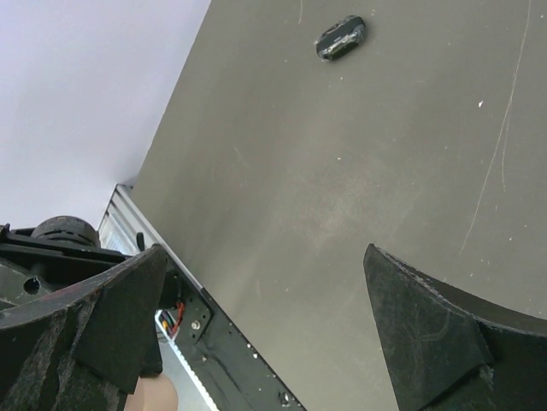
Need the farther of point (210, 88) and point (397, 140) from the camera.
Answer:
Point (210, 88)
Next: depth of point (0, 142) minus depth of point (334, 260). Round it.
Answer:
Approx. 0.15 meters
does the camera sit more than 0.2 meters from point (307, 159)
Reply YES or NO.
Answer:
YES
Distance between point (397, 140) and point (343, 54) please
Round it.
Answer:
Approx. 0.14 meters
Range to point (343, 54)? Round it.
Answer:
Approx. 0.43 meters
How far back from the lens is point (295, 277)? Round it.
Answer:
Approx. 0.44 meters
